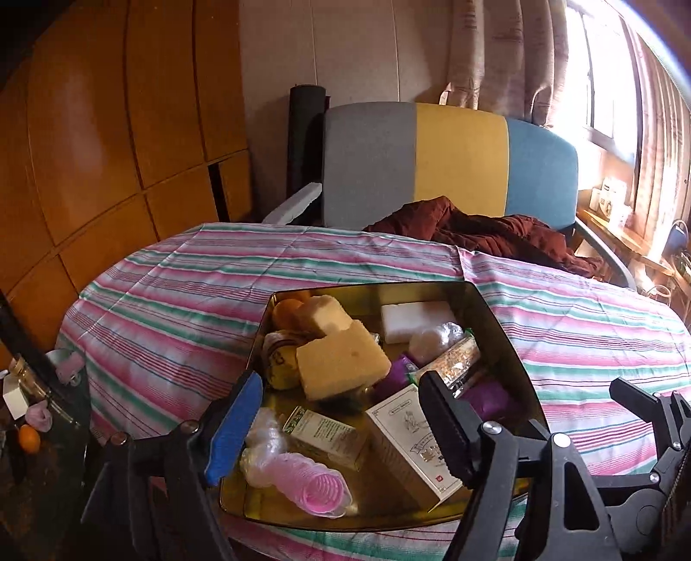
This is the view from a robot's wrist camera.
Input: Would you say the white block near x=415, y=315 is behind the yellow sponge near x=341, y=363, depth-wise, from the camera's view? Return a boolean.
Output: true
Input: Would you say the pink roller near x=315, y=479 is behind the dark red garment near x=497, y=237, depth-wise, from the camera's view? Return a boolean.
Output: false
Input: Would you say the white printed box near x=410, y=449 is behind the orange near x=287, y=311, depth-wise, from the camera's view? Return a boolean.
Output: false
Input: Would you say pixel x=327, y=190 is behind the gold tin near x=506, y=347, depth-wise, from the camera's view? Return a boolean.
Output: true
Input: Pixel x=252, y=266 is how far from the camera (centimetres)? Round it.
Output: It's 50 cm away.
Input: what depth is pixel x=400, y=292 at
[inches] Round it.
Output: It's about 13 in away.
